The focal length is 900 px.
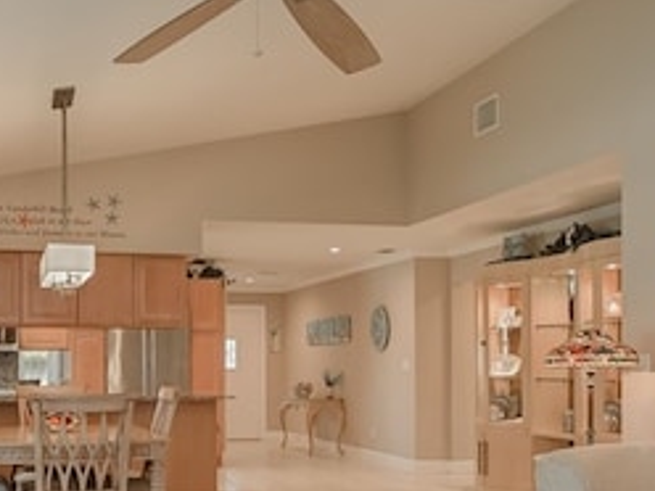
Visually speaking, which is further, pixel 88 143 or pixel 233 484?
pixel 233 484

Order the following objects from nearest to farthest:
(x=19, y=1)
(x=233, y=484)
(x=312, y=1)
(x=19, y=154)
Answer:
(x=312, y=1), (x=19, y=1), (x=19, y=154), (x=233, y=484)

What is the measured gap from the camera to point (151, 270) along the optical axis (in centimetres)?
749

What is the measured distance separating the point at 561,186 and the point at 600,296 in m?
0.87

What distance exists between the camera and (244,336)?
13370 mm

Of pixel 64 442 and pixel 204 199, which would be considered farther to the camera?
pixel 204 199

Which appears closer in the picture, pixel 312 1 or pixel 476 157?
pixel 312 1

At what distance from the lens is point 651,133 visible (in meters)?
5.23

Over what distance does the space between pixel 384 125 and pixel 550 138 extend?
7.34ft

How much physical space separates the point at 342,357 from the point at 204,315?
11.3 feet

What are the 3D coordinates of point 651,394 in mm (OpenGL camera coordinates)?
(1750, -833, -5051)

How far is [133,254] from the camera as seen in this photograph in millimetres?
7408

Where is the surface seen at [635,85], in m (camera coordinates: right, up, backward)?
(1.70, 0.87, -5.37)

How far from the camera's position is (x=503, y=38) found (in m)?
6.46

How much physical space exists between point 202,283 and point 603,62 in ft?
13.1

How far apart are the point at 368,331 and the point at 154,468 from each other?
19.6 ft

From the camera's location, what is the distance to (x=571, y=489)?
4.18 metres

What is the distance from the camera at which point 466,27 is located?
6038 mm

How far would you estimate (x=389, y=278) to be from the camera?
1005cm

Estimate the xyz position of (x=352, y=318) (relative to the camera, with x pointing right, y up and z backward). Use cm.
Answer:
(28, -91, -1097)

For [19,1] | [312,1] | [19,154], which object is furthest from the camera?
[19,154]

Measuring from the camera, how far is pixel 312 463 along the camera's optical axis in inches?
396

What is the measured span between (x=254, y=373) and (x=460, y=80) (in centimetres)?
710
